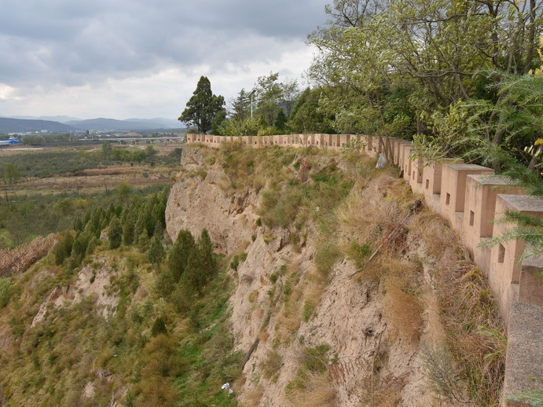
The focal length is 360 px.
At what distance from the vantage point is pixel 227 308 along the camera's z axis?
1393 centimetres

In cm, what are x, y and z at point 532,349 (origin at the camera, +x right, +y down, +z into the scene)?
(194, 108, 266)

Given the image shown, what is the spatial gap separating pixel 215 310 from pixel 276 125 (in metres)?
15.9

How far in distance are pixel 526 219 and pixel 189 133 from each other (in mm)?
24427

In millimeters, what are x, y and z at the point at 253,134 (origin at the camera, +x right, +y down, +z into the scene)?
(-1217, -4657, 24436)

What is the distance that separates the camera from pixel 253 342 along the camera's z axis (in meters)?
10.2

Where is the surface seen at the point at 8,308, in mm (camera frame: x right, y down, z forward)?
(-22257, 8866, 30783)

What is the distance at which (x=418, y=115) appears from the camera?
882cm

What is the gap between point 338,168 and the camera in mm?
12677

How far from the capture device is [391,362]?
4.89 meters

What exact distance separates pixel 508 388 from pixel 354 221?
16.1ft

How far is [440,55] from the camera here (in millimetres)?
7853

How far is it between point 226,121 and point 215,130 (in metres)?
1.51

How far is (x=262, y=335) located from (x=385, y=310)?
492 centimetres

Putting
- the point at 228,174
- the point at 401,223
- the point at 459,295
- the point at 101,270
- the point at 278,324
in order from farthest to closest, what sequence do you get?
the point at 101,270 → the point at 228,174 → the point at 278,324 → the point at 401,223 → the point at 459,295

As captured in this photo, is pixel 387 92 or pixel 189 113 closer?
pixel 387 92

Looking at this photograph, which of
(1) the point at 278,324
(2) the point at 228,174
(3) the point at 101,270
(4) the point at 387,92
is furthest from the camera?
(3) the point at 101,270

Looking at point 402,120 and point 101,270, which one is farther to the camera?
point 101,270

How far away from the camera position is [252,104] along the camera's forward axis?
109ft

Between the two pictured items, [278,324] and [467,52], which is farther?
[278,324]

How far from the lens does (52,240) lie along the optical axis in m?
40.7

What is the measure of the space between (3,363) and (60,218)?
3633 centimetres

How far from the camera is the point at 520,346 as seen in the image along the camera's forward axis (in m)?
2.72
